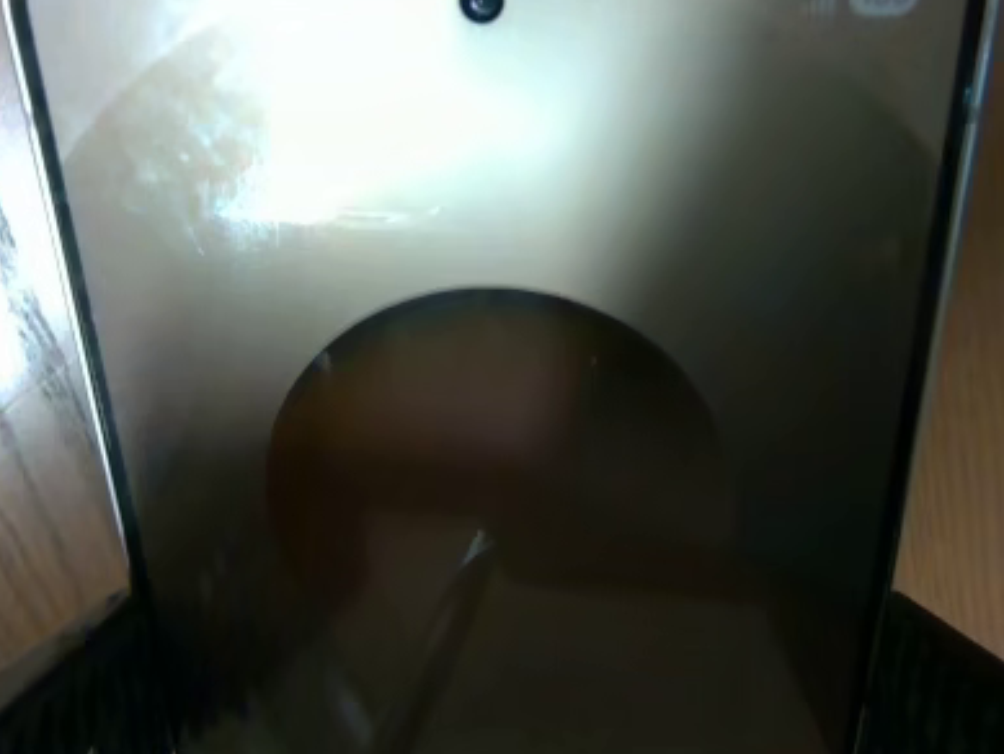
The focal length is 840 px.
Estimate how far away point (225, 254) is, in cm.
7.6
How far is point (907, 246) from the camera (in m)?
0.074
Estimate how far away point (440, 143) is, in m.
0.072
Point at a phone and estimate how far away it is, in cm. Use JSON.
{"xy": [509, 187], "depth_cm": 7.3}
